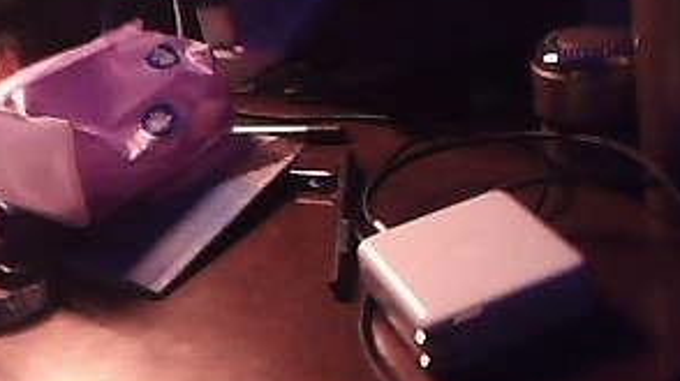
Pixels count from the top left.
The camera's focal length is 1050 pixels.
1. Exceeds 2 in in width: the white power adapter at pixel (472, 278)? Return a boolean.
true
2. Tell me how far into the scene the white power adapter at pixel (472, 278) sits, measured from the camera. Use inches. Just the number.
18
